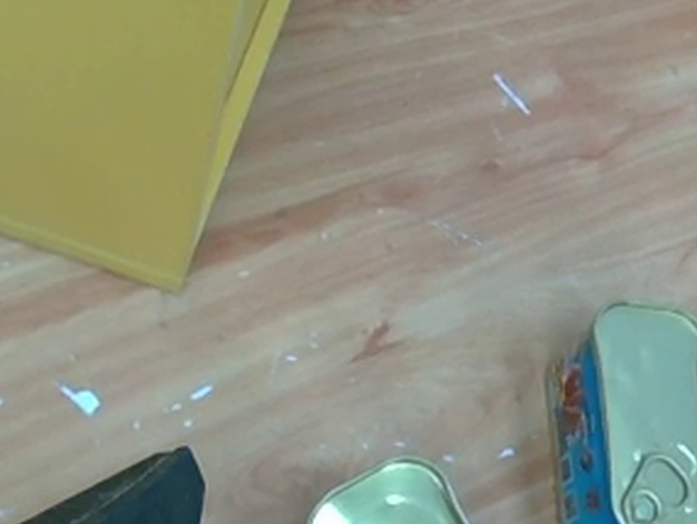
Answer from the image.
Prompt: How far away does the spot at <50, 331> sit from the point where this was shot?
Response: 14 in

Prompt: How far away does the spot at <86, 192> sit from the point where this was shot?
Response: 13 in

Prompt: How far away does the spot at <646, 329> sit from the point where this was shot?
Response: 15 in

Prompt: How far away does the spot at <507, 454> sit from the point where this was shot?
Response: 15 in

